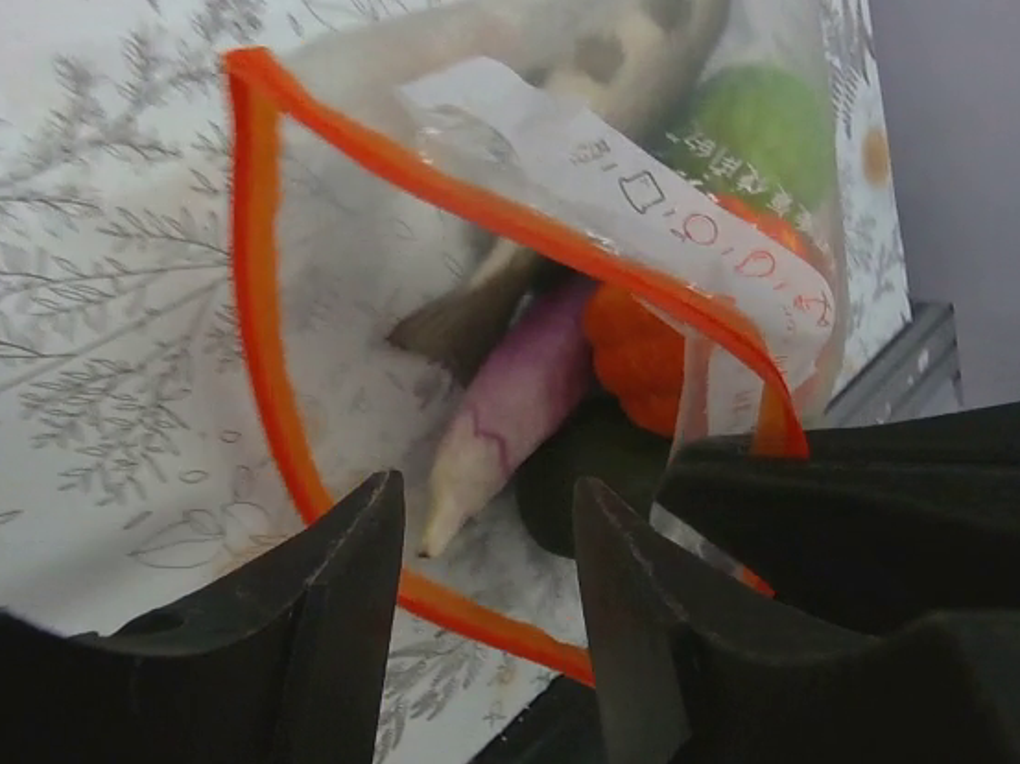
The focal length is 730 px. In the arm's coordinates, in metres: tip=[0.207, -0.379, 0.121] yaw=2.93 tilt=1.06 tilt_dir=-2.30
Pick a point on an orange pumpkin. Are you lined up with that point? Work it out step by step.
Orange pumpkin: pixel (637, 344)
Going straight down, the gripper lands at: (285, 459)
Gap right in the picture ≈ 0.082 m
Gap up in the picture ≈ 0.036 m
Picture right, in the arm's axes = (cos(yaw), sin(yaw)) = (cos(2.93), sin(2.93)) = (-0.978, 0.210)
Picture up, in the arm's axes = (-sin(yaw), cos(yaw)) = (-0.210, -0.978)
Move = gap right · picture right + gap up · picture up = 0.082 · (-0.978, 0.210) + 0.036 · (-0.210, -0.978) = (-0.088, -0.018) m
Target = tip + move = (0.207, -0.379) + (-0.088, -0.018) = (0.119, -0.397) m
Length of the move = √((-0.088)² + (-0.018)²) = 0.090 m
Lined up (within 0.02 m)? 0.090 ≥ 0.02, so no
